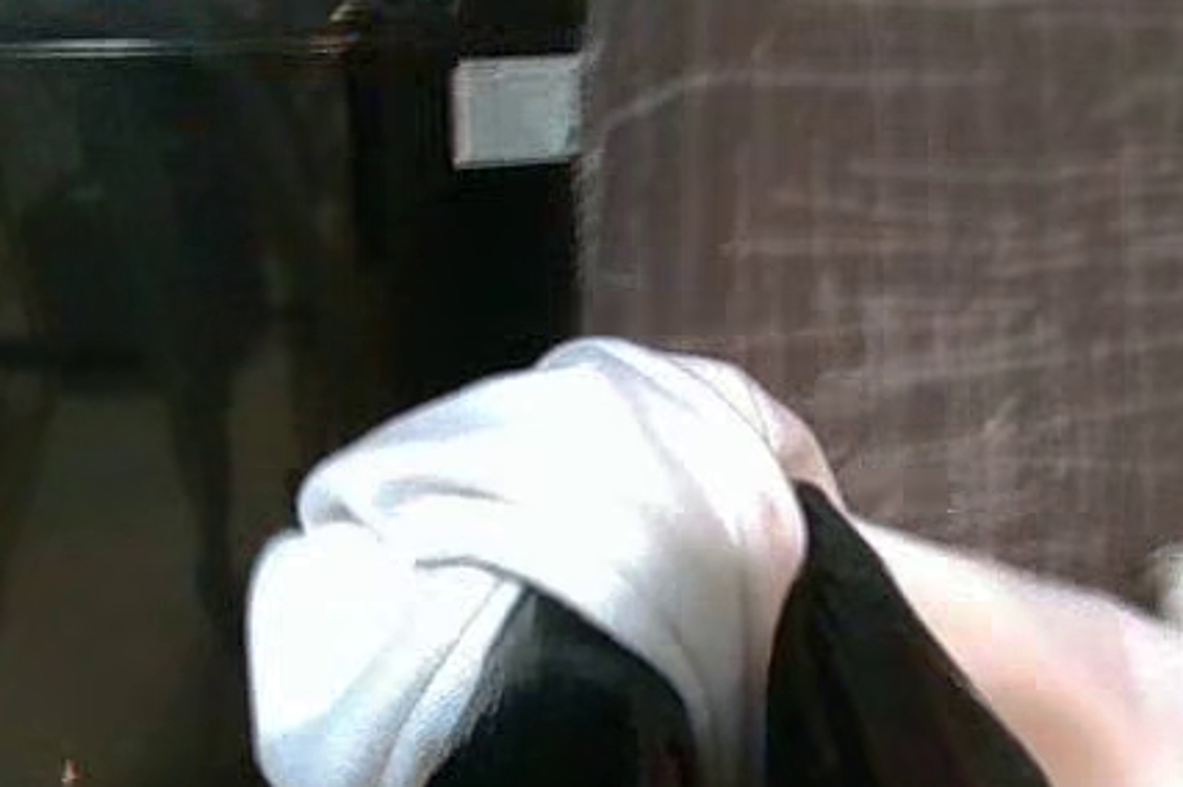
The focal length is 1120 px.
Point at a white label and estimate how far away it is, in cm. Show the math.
Position in the image: (516, 106)
Edges: (516, 59), (516, 164)
Apparent size = 164 - 59 = 105 px
Actual size ≈ 4.9 cm
Distance = focal length × actual size / apparent size = 1120 × 4.9 / 105 = 52.3 cm
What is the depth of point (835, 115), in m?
0.293
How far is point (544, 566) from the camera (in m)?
0.071
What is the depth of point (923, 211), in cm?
30.3
